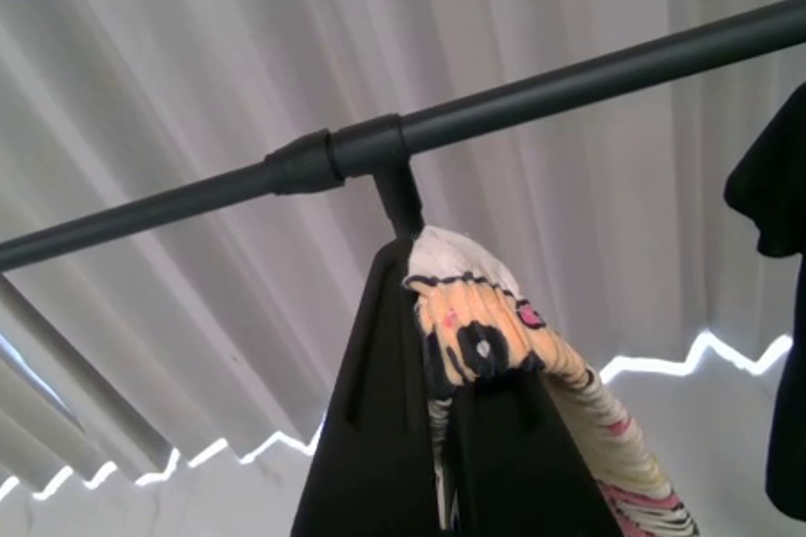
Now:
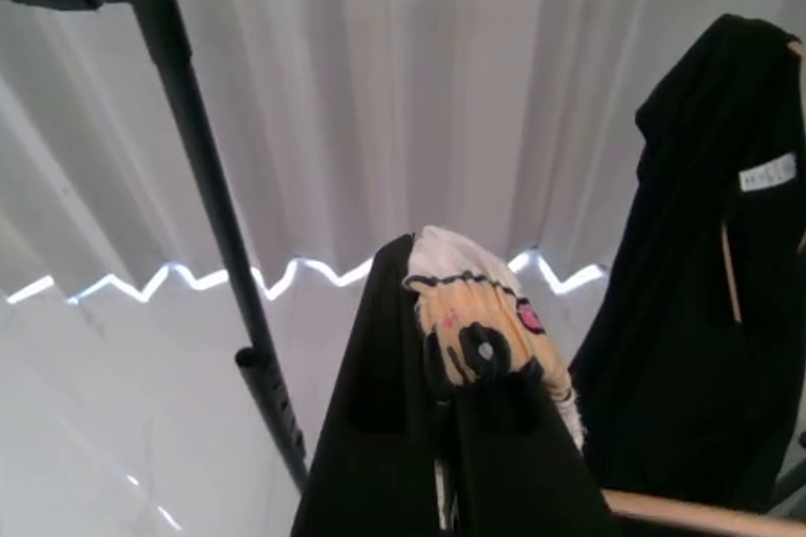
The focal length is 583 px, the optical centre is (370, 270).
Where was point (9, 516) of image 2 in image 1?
out of view
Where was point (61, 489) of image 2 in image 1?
out of view
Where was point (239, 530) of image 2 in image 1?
out of view
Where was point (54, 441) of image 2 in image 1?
out of view
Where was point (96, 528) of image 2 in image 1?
out of view
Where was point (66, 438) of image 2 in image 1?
out of view
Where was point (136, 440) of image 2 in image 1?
out of view
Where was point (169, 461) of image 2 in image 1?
out of view
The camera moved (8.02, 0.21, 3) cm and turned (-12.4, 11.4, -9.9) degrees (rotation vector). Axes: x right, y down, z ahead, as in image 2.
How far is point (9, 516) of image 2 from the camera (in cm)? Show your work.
Match in image 1: out of view, so can't triangulate
Depth by eye ≈ 121.3 cm
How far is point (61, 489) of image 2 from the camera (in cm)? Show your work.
Match in image 1: out of view, so can't triangulate
Depth by eye ≈ 124.2 cm
